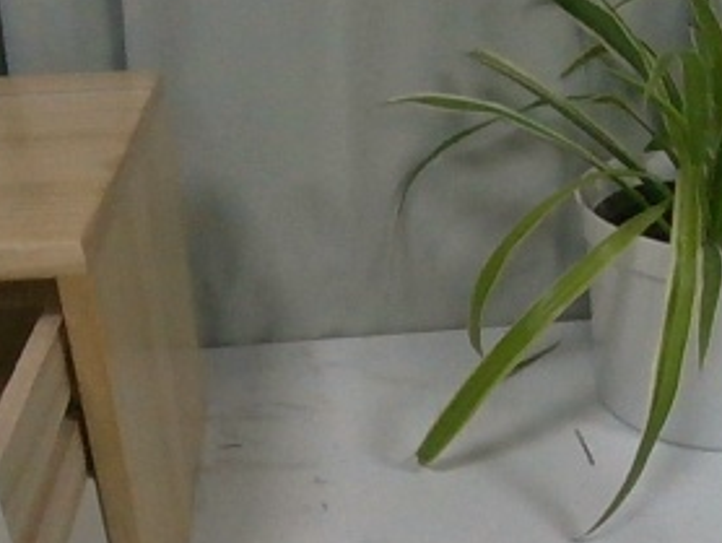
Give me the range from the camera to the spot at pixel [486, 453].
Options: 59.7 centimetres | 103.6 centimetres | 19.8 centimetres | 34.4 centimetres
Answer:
59.7 centimetres
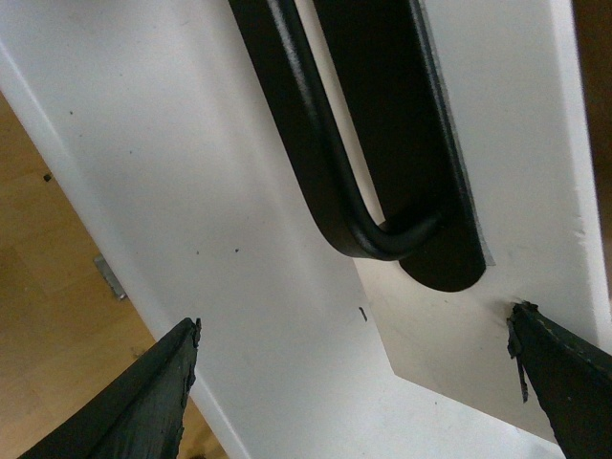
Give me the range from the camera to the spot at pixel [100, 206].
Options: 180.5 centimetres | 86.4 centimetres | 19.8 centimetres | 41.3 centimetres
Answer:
19.8 centimetres
